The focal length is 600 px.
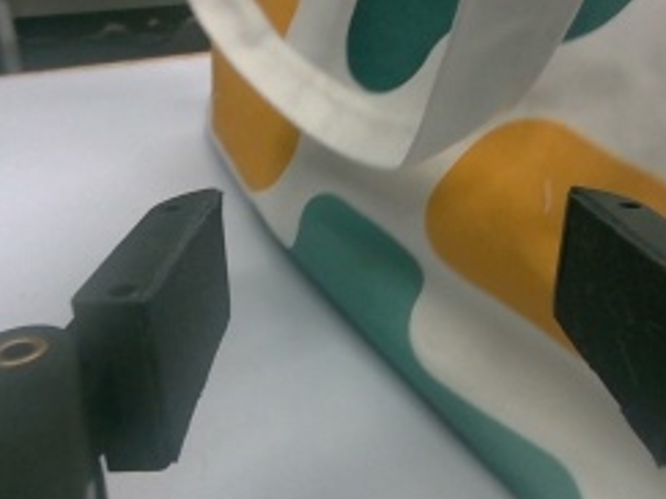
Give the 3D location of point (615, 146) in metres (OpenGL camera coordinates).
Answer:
(0.078, 0.028, -0.160)

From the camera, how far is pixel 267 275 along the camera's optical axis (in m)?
0.29

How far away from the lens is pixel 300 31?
278 millimetres

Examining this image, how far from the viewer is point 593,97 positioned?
0.535ft

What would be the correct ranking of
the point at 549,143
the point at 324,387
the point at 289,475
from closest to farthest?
the point at 549,143 < the point at 289,475 < the point at 324,387

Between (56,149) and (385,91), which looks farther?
(56,149)

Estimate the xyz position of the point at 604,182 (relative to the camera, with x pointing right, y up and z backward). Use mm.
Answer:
(76, 19, -163)

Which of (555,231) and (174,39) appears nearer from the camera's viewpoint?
(555,231)

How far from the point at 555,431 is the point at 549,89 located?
0.11 meters

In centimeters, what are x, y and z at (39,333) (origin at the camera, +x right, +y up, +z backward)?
(-3.7, -1.1, -7.6)

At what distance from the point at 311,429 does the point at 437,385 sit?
2.03 inches

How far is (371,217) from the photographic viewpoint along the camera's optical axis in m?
0.24

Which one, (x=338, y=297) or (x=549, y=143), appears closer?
(x=549, y=143)

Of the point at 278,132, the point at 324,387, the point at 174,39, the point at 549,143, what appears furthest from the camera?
the point at 174,39

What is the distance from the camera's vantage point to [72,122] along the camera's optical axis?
38.6 centimetres

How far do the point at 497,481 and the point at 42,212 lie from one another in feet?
0.83

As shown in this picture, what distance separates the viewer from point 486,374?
0.21 metres

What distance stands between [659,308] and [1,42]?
5.942ft

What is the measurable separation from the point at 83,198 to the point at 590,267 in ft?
0.95

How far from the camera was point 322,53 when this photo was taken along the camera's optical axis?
0.26 m

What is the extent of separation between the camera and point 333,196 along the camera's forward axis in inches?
9.98

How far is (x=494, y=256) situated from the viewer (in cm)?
19.4

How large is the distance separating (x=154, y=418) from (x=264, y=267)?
219 mm
